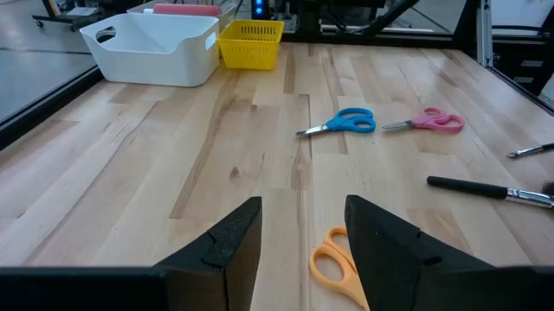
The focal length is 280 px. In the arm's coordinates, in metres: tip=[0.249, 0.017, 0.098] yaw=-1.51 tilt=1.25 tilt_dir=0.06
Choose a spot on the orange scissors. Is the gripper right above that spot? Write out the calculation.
Orange scissors: pixel (349, 285)
Going straight down, the gripper lands: below the picture
Offset right in the picture: about 0.041 m
Offset up in the picture: about 0.026 m
Picture right, in the arm's axes = (cos(yaw), sin(yaw)) = (cos(-1.51), sin(-1.51)) = (0.061, -0.998)
Picture up, in the arm's axes = (-sin(yaw), cos(yaw)) = (0.998, 0.061)
Move = offset right * picture right + offset up * picture up = 0.041 * (0.061, -0.998) + 0.026 * (0.998, 0.061) = (0.028, -0.039) m
New position = tip + move = (0.249, 0.017) + (0.028, -0.039) = (0.277, -0.022) m
Distance to move = sqrt(0.028^2 + (-0.039)^2) = 0.048 m
Lined up (within 0.02 m)? 0.048 >= 0.02, so no
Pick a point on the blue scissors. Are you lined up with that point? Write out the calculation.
Blue scissors: pixel (339, 123)
Going straight down, the gripper lands: below the picture
Offset right in the picture: about 0.071 m
Offset up in the picture: about 0.250 m
Picture right, in the arm's axes = (cos(yaw), sin(yaw)) = (cos(-1.51), sin(-1.51)) = (0.061, -0.998)
Picture up, in the arm's axes = (-sin(yaw), cos(yaw)) = (0.998, 0.061)
Move = offset right * picture right + offset up * picture up = 0.071 * (0.061, -0.998) + 0.250 * (0.998, 0.061) = (0.254, -0.056) m
New position = tip + move = (0.249, 0.017) + (0.254, -0.056) = (0.503, -0.039) m
Distance to move = sqrt(0.254^2 + (-0.056)^2) = 0.260 m
Lined up (within 0.02 m)? 0.260 >= 0.02, so no
